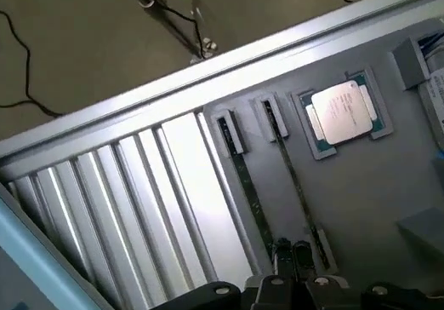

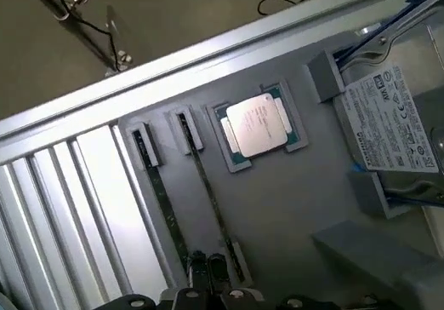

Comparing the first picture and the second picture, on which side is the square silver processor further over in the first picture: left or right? right
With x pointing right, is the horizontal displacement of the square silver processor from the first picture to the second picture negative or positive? negative
